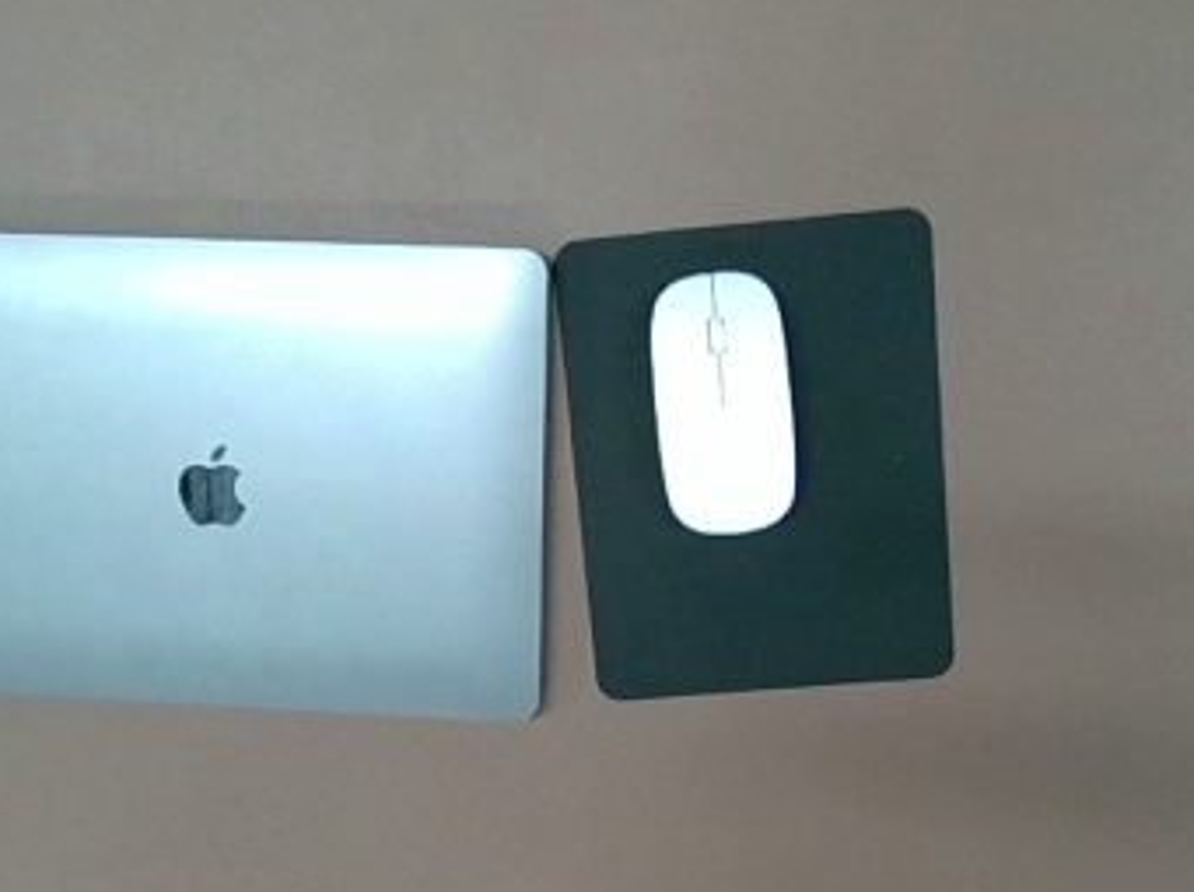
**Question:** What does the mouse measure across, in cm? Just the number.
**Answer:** 6.0

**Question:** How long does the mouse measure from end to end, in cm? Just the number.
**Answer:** 11.3

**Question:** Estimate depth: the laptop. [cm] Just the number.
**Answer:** 61.1

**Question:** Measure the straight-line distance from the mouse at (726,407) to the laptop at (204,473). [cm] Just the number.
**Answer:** 23.6

